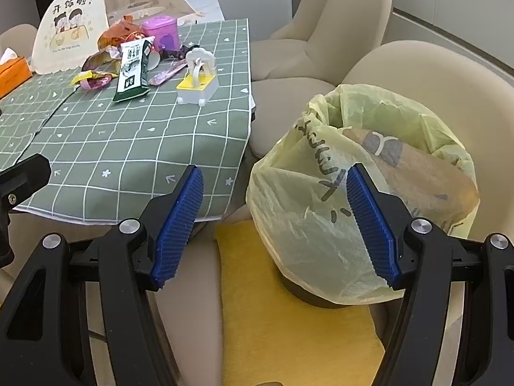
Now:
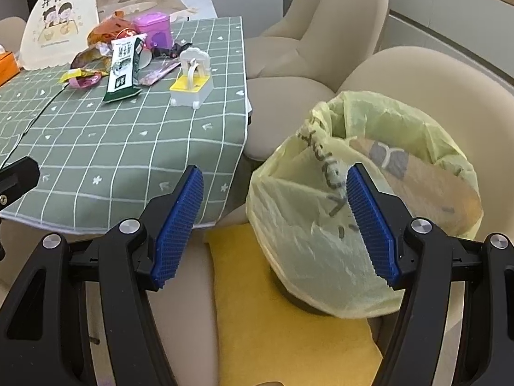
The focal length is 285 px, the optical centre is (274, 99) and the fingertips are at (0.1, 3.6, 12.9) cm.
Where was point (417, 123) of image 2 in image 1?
[413, 114]
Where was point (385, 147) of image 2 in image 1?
[379, 136]
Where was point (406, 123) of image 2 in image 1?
[403, 115]
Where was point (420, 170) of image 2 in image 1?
[415, 159]
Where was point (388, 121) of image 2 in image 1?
[385, 113]
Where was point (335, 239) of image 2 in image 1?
[328, 223]
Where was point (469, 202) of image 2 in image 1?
[465, 191]
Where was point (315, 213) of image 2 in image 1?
[308, 198]
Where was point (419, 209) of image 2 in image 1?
[412, 196]
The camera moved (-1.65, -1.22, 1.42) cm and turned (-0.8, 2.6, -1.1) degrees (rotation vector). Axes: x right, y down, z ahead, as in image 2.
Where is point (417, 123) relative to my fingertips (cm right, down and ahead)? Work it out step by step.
Same point in image 1: (413, 114)
Lens distortion: significant, but it mostly cancels in the depth
Corrected for the turn = (413, 114) rotated by (0.8, -2.6, 1.1) degrees = (397, 112)
Parallax in x = 397 − 417 = -20 px
Pixels from centre = 397 − 274 = 123 px
Depth = (focal length × move right − pixels from centre × move ahead) ÷ parallax = (285 × (-1.65) − 123 × 1.42) ÷ (-20) = (-470.25 − 174.66) ÷ (-20) = -644.91 ÷ (-20) = 32.2 cm
Right of the camera ≈ 17.7 cm
Down from the camera ≈ 3.0 cm
Offset = (right, down, depth) − fingertips = (17.7, 3.0, 32.2) − (0.1, 3.6, 12.9) = (17.6, -0.6, 19.3) cm
Would closing now pinch that exact spot? no
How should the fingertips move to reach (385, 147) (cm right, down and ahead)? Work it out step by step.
Same point in image 1: (379, 136)
Lens distortion: too large to triangulate
Estimated depth ≈ 27.4 cm
Right of the camera ≈ 11.4 cm
Down from the camera ≈ 4.9 cm
Offset = (right, down, depth) − fingertips = (11.4, 4.9, 27.4) − (0.1, 3.6, 12.9) = (11.3, 1.3, 14.5) cm
Would closing now pinch that exact spot? no
